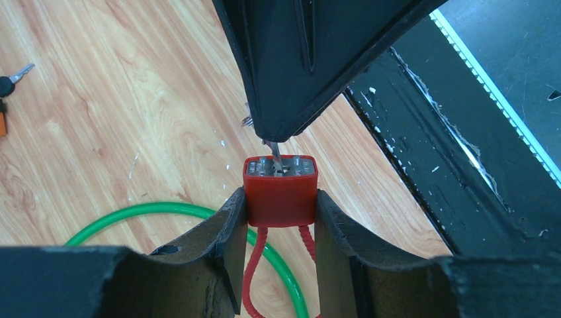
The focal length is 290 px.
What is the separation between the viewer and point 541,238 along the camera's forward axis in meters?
0.279

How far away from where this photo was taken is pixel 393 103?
0.303 metres

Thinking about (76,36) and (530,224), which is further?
(76,36)

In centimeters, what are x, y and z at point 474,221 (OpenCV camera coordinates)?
(19.1, 6.1, 28.7)

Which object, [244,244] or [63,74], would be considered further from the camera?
[63,74]

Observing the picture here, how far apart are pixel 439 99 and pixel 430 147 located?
0.051m

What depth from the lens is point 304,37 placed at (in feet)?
0.271

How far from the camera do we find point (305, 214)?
133 mm

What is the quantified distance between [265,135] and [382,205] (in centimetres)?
21.9

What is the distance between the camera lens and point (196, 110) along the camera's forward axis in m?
0.316

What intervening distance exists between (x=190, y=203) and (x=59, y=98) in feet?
0.653

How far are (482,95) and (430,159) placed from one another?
3.41 inches

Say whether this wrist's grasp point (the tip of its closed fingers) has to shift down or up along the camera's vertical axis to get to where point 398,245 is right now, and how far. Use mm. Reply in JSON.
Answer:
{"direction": "down", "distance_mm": 68}

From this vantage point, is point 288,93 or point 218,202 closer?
point 288,93

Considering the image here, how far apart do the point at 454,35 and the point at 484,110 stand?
3.38 inches

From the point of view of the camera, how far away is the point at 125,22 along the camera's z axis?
331 mm

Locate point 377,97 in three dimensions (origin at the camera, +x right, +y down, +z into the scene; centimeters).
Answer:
(9.8, -6.9, 30.5)

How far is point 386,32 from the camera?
0.241 ft

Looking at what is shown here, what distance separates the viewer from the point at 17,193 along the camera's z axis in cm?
32.1

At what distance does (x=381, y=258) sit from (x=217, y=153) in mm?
262

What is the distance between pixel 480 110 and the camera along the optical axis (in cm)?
29.4

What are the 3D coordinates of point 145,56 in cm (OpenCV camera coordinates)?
(-16.1, -12.0, 32.5)

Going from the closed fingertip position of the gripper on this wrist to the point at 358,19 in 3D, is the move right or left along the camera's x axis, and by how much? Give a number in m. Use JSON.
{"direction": "right", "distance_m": 0.021}

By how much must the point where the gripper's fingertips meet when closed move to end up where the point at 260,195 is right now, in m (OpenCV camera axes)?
(-0.010, -0.002, -0.022)

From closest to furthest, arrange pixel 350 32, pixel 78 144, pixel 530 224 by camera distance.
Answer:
pixel 350 32 → pixel 530 224 → pixel 78 144

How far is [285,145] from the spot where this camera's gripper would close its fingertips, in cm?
16.1

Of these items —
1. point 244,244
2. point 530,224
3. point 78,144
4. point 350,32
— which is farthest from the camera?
point 78,144
